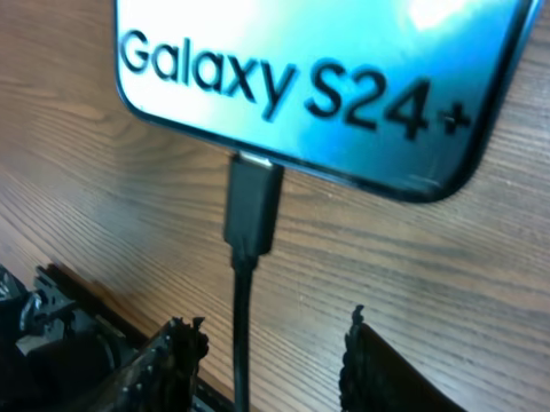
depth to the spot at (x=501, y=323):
222 mm
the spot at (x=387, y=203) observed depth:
252 mm
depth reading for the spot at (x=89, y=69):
406 mm
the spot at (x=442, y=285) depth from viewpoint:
238 mm
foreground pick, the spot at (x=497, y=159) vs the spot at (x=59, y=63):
the spot at (x=497, y=159)
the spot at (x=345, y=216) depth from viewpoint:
268 mm
